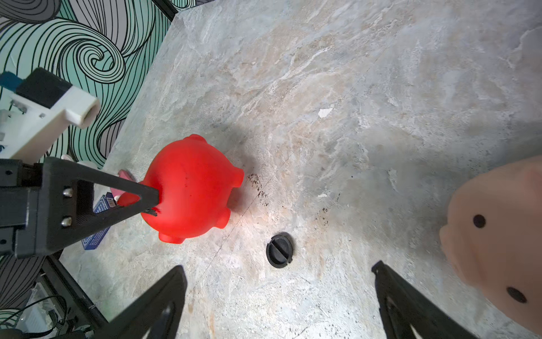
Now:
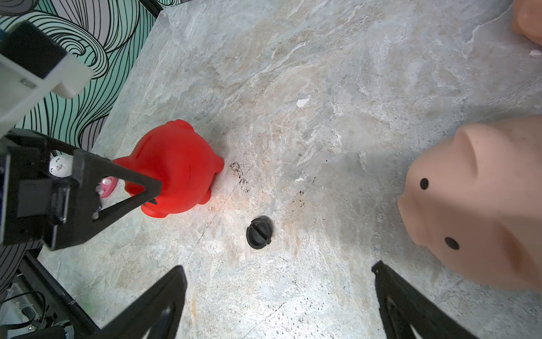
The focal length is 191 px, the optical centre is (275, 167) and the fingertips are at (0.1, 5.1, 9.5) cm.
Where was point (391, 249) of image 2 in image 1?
[426, 279]
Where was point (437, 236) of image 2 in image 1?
[495, 282]
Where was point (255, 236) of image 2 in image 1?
[275, 253]
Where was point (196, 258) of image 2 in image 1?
[214, 272]
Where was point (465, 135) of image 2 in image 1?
[537, 173]
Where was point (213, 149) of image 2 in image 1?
[230, 159]
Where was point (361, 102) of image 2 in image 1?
[390, 114]
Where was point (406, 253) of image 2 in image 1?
[444, 285]
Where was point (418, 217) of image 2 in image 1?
[470, 257]
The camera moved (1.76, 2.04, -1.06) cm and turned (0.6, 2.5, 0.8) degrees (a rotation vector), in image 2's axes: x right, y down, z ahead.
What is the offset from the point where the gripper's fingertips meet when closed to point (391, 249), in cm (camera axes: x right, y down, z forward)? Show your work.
In image 1: (426, 279)
Lens distortion: small
Corrected for the turn = (426, 279) rotated by (-0.6, -2.5, -0.8) degrees = (415, 276)
Parallax in y = 276 − 249 = 27 px
Pixels from centre = 276 − 167 = 109 px
Depth = (focal length × move down − pixels from centre × move ahead) / parallax = (191 × 2.04 − 109 × (-1.06)) / 27 = (389.64 − (-115.54)) / 27 = 505.18 / 27 = 18.7 cm
Right of the camera ≈ 11.4 cm
Down from the camera ≈ 7.5 cm
Offset = (right, down, depth) − fingertips = (11.4, 7.5, 18.7) − (0.1, 5.1, 9.5) = (11.3, 2.4, 9.2) cm
Would closing now pinch that exact spot? no
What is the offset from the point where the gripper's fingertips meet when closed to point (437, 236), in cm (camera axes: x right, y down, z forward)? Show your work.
In image 1: (495, 282)
Lens distortion: small
Corrected for the turn = (495, 282) rotated by (-0.6, -2.5, -0.8) degrees = (479, 276)
Parallax in x = 479 − 437 = 42 px
Pixels from centre = 479 − 275 = 204 px
Depth = (focal length × move right − pixels from centre × move ahead) / parallax = (191 × 1.76 − 204 × (-1.06)) / 42 = (336.16 − (-216.24)) / 42 = 552.4 / 42 = 13.2 cm
Right of the camera ≈ 11.3 cm
Down from the camera ≈ 4.4 cm
Offset = (right, down, depth) − fingertips = (11.3, 4.4, 13.2) − (0.1, 5.1, 9.5) = (11.2, -0.7, 3.7) cm
Would closing now pinch that exact spot? no
